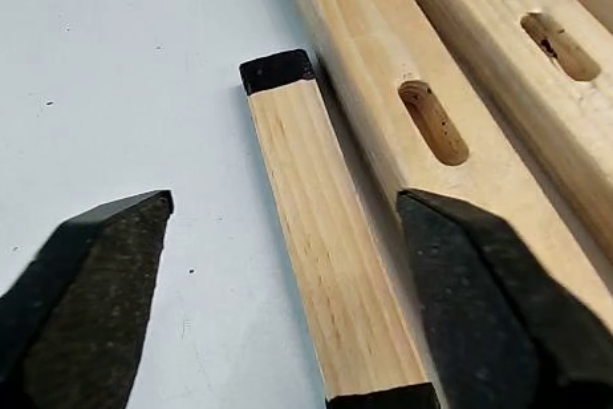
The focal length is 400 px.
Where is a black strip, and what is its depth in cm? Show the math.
Pixel: (284, 68)
Edges: (241, 79), (310, 62)
Apparent size = √((310 − 241)² + (79 − 62)²) = 71 px
Real size ≈ 2.5 cm
Distance from the camera = focal length × real size / apparent size = 400 × 2.5 / 71 = 14.1 cm
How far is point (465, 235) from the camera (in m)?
0.07
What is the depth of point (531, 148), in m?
0.13
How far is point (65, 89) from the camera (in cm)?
17.1
